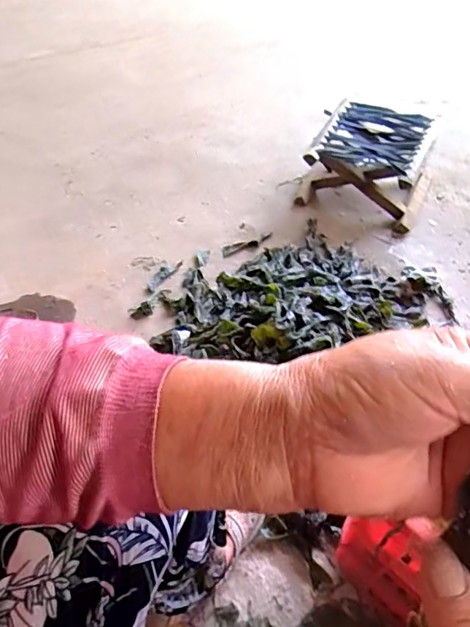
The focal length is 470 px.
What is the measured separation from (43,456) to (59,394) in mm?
26

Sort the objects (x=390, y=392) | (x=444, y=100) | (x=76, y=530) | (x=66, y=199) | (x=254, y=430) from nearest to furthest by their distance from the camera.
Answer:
(x=390, y=392), (x=254, y=430), (x=76, y=530), (x=66, y=199), (x=444, y=100)

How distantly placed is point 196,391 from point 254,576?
1.669 ft

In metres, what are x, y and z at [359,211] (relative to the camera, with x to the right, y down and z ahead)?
(0.280, -0.229, 1.055)

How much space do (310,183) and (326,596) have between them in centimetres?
82.7

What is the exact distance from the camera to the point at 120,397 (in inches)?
7.51

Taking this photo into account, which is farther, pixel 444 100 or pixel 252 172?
pixel 444 100

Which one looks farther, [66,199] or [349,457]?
[66,199]

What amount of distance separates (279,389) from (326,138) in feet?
3.037

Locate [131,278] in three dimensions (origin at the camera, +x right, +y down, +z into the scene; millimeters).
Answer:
(-209, -72, 950)

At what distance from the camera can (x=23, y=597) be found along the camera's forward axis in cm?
25.4

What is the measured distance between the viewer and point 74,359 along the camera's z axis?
0.197 meters

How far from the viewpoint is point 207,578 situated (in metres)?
0.462

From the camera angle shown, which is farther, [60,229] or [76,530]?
[60,229]

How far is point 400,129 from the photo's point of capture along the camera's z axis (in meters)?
1.001

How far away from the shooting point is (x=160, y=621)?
0.521 metres

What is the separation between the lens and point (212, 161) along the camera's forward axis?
3.939ft

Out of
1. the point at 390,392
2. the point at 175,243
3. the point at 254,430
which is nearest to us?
the point at 390,392

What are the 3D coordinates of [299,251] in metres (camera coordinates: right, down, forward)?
(0.131, -0.126, 0.948)

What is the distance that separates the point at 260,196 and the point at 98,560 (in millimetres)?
930

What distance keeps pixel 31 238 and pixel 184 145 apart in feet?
1.511

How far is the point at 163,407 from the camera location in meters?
0.183

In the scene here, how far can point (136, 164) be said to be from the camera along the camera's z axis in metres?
1.206
